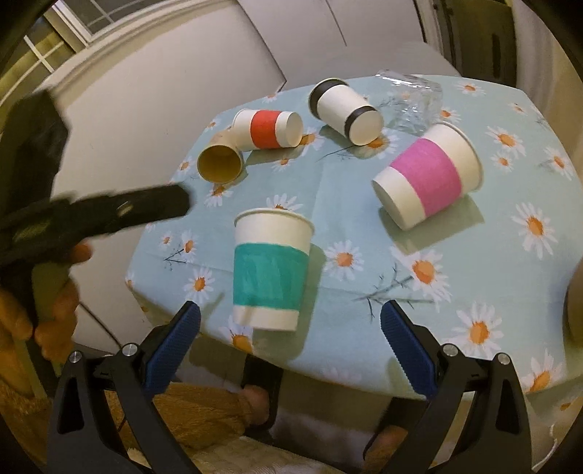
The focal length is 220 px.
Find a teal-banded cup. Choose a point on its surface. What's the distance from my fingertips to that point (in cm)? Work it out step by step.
Where the fingertips would meet: pixel (290, 304), depth ≈ 12.9 cm
Teal-banded cup: pixel (272, 239), depth ≈ 16.9 cm
Forward = object depth − fingertip depth = 16.9 − 12.9 = 4.0 cm
Right of the fingertips ≈ -1.3 cm
Down from the fingertips ≈ -3.9 cm
Straight-line distance = √(forward² + right² + down²) = √(4.0² + (-1.3)² + (-3.9)²) = 5.7 cm
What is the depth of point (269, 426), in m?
0.48
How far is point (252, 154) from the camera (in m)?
0.35
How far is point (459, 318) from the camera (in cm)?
13.3
